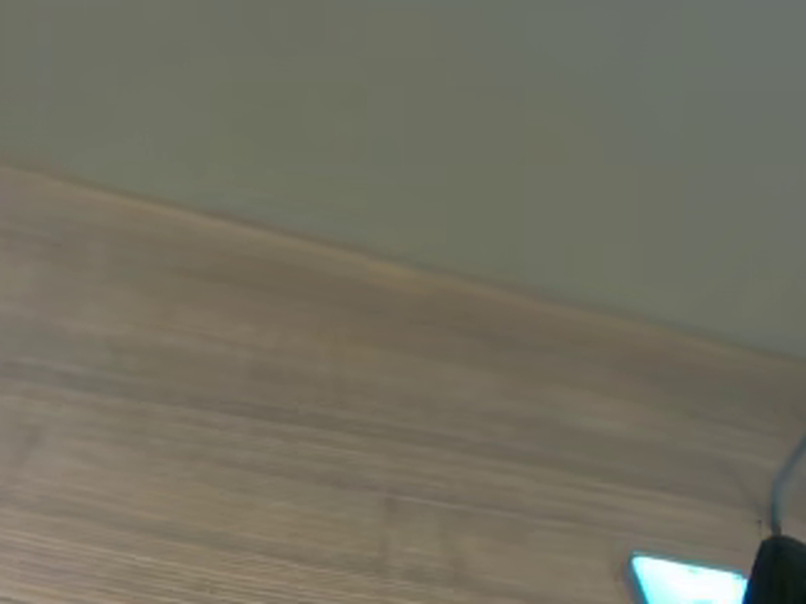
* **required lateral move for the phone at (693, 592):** right
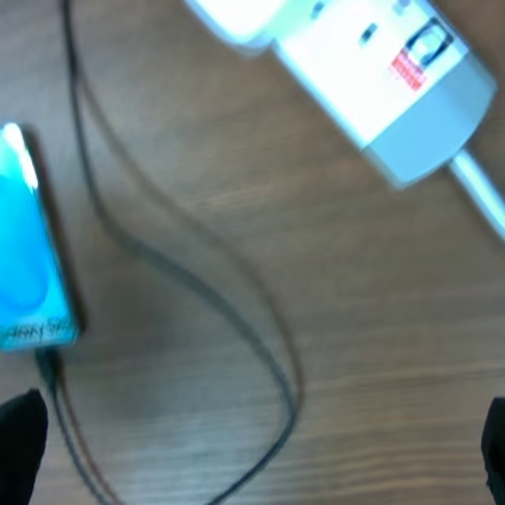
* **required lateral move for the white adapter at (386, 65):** right
